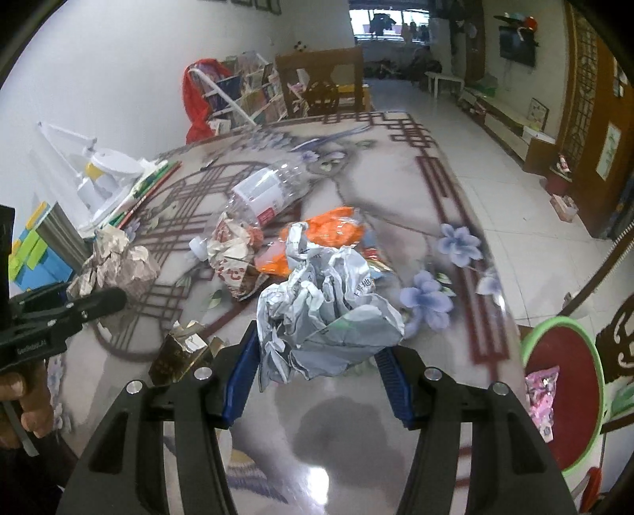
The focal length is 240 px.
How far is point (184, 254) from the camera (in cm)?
31.2
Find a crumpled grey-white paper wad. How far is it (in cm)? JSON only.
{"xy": [325, 317], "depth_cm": 8.3}
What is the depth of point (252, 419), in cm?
17.1
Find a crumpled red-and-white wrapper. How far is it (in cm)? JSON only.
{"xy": [233, 258], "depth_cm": 21.4}
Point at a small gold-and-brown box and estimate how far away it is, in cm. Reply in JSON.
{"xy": [182, 353], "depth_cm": 19.4}
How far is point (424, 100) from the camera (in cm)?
289.8
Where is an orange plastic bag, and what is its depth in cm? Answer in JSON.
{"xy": [329, 234], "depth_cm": 21.1}
